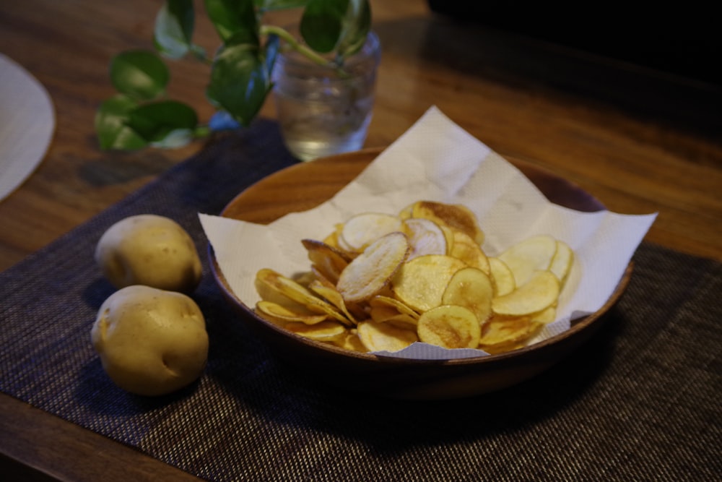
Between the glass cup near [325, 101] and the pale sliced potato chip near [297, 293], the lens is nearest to the pale sliced potato chip.
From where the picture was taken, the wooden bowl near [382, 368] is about 54.2 centimeters away.
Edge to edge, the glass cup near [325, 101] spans 8.1 centimeters.
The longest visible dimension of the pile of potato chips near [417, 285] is 16.4 centimeters.
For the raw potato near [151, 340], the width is 6.0 centimeters.
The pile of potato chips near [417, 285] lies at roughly 59.7 centimeters from the camera.
